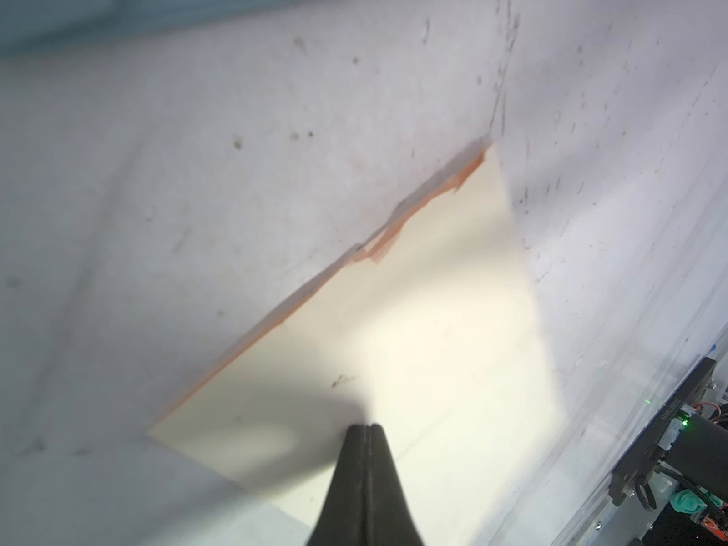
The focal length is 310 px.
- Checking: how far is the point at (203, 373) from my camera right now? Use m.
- 0.068 m
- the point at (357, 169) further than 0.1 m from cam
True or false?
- False
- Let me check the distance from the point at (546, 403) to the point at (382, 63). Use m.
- 0.175 m
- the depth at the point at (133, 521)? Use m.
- 0.071 m
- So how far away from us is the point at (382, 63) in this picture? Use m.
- 0.063 m
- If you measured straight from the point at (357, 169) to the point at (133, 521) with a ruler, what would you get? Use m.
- 0.090 m
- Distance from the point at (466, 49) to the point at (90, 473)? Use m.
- 0.118 m
